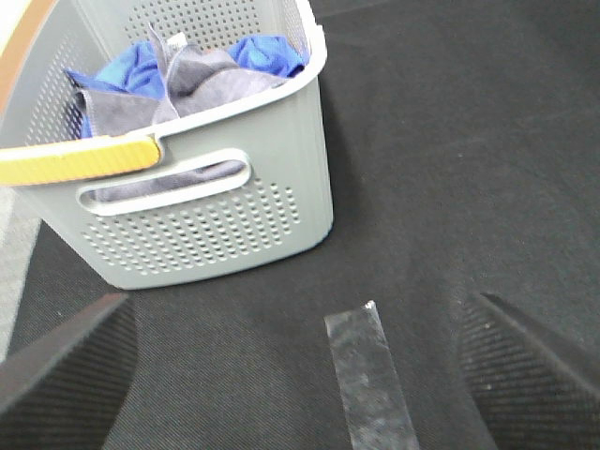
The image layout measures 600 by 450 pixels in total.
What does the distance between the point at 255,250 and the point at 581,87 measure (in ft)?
1.351

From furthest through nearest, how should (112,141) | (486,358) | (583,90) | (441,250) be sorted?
(583,90)
(441,250)
(112,141)
(486,358)

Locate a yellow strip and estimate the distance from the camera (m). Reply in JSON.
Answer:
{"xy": [80, 160], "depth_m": 0.289}

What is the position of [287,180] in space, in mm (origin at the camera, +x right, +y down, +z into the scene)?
(-8, -19, 355)

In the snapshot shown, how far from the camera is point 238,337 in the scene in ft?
1.287

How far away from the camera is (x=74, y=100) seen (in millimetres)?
502

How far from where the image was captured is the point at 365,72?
1.997 ft

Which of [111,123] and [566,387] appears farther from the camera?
[111,123]

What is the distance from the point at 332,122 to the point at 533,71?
0.247 m

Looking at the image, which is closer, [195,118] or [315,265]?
[195,118]

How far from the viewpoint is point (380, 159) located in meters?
0.501

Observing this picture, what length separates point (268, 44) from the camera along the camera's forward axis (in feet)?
1.714

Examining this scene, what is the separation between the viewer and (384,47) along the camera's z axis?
63.8 centimetres

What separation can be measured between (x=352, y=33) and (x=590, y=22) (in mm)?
306

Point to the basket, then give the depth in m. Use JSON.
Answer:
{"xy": [226, 233], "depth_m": 0.381}

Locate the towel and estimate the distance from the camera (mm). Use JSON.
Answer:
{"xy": [202, 76], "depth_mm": 458}

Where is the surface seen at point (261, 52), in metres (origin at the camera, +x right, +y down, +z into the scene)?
(-0.041, -0.167, 0.509)

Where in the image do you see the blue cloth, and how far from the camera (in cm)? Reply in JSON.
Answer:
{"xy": [267, 52], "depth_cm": 50.8}

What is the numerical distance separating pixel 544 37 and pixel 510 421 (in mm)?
622

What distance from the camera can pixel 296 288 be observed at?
41.5 cm

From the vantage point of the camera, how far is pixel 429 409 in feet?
1.097
